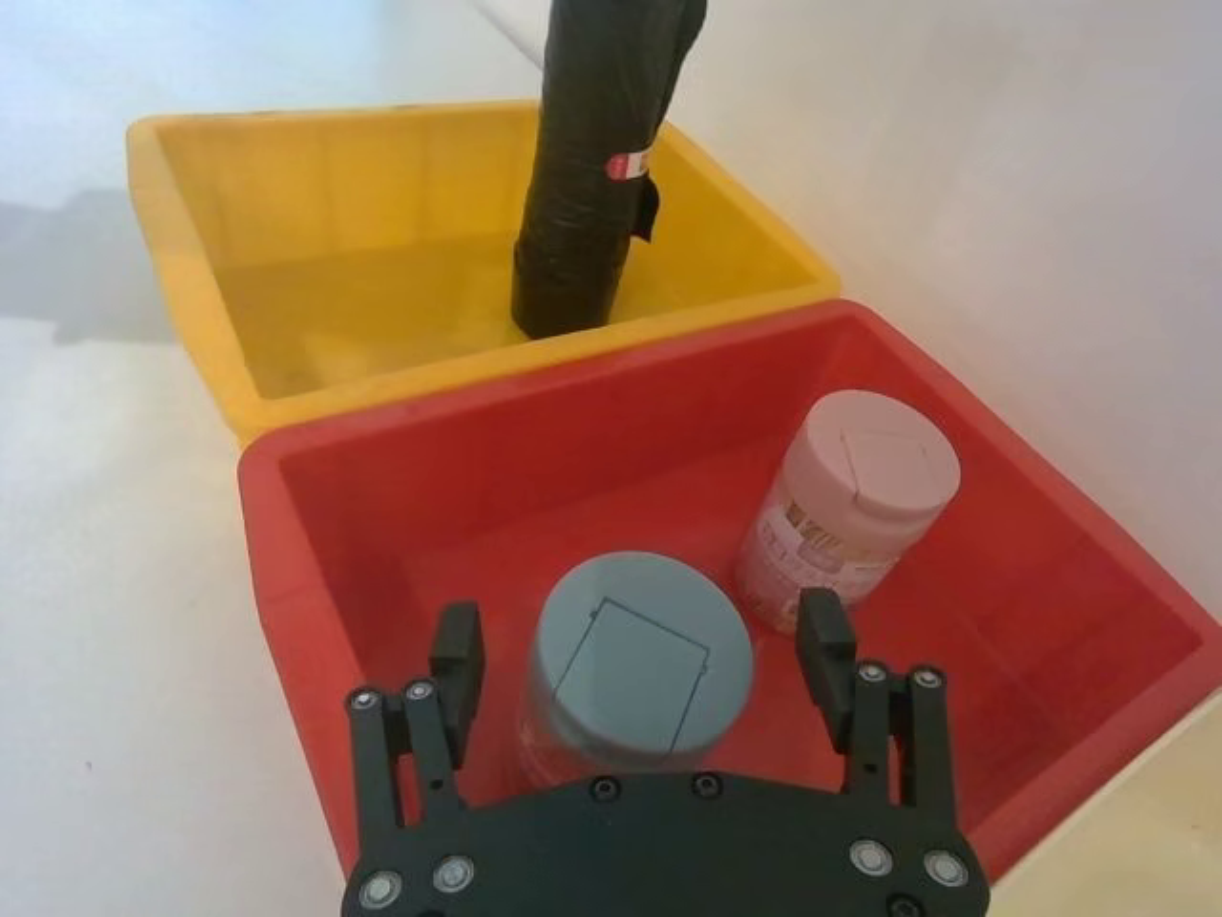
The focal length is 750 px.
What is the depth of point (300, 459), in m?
0.199
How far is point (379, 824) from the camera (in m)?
0.128
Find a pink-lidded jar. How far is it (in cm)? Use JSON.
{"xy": [844, 501], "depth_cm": 21.5}
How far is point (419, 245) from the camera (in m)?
0.372
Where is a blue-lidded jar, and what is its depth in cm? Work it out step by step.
Pixel: (629, 660)
Edge pixels: (531, 658), (753, 658)
Size in the image = 753 - 531 = 222 px
Actual size: about 4.9 cm
Depth = focal length * actual size / size in the image = 750 * 4.9 / 222 = 16.6 cm
